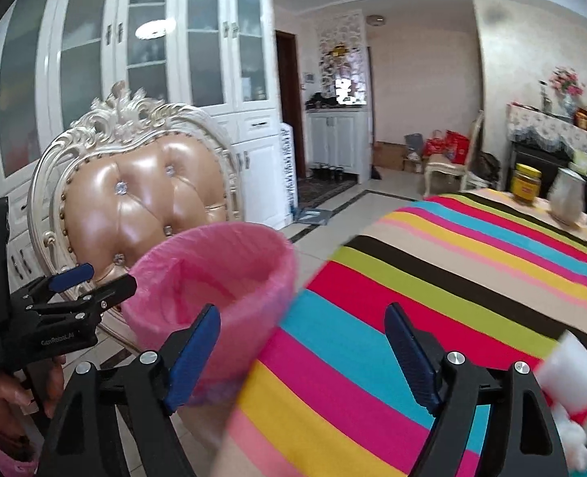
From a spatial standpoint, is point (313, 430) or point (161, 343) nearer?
point (313, 430)

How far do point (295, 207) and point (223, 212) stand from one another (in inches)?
68.45

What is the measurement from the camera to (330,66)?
2867 millimetres

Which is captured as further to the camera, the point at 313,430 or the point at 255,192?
the point at 255,192

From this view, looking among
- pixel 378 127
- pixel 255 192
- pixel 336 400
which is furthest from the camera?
pixel 378 127

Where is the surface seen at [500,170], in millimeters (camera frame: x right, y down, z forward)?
(1929, -649, 1687)

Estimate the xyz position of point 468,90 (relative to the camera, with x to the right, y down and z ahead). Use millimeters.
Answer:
(2444, -2121, 2440)

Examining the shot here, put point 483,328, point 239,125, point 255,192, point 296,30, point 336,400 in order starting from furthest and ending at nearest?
point 296,30 > point 255,192 > point 239,125 > point 483,328 > point 336,400

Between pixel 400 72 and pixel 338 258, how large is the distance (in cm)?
407.6

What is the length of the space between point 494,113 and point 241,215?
2.57m

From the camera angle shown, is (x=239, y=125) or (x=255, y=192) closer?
(x=239, y=125)

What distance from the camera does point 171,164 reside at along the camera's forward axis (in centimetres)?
48.0

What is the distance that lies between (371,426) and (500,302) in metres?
0.23

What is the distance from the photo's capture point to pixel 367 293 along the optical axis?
0.29m

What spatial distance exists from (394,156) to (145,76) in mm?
3615

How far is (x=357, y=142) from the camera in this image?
114.89 inches

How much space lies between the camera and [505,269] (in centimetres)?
28.2

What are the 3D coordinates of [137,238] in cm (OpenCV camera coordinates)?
(-29.3, -0.1, 40.4)

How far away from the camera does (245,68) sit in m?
1.41

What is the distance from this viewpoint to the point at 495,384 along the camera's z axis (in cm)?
5.2

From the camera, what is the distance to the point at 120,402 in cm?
5.5

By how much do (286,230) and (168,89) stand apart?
1444 millimetres

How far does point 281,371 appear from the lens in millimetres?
207
